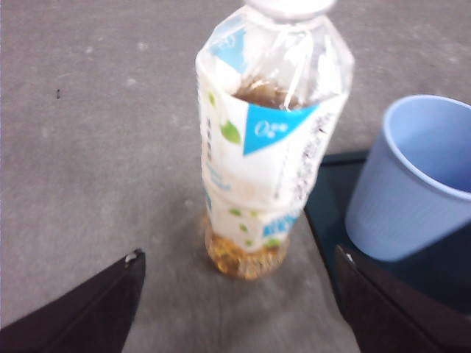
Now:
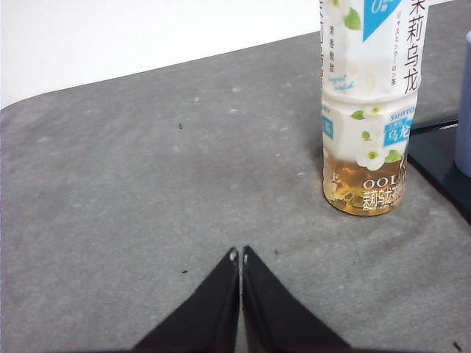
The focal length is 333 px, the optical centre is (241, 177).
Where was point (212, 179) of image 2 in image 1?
[81, 191]
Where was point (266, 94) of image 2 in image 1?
[177, 65]
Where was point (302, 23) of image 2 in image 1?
out of view
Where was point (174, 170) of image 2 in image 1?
[35, 168]
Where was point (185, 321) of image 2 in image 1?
on the gripper
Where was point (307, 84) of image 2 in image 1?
hidden
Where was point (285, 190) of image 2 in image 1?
[165, 226]
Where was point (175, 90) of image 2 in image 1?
[64, 28]
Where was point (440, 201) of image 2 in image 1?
[318, 266]
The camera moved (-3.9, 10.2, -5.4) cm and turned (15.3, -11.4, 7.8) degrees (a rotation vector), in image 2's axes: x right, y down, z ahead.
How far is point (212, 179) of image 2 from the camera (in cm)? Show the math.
In image 1: (81, 191)
Lens distortion: small
Corrected for the turn = (81, 191) rotated by (-15.3, 11.4, -7.8) degrees = (159, 296)
Shift in y = 296 - 179 = 117 px
Pixels from centre = 296 - 177 = 119 px
Depth = (focal length * move down - pixels from centre * move ahead) / shift = (333 * 10.2 - 119 * (-5.4)) / 117 = (3396.6 - (-642.6)) / 117 = 4039.2 / 117 = 34.5 cm
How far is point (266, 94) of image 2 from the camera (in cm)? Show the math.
In image 1: (177, 65)
Lens distortion: small
Corrected for the turn = (177, 65) rotated by (-15.3, 11.4, -7.8) degrees = (238, 164)
Shift in y = 164 - 94 = 70 px
Pixels from centre = 164 - 177 = -13 px
Depth = (focal length * move down - pixels from centre * move ahead) / shift = (333 * 10.2 - (-13) * (-5.4)) / 70 = (3396.6 - 70.2) / 70 = 3326.4 / 70 = 47.5 cm
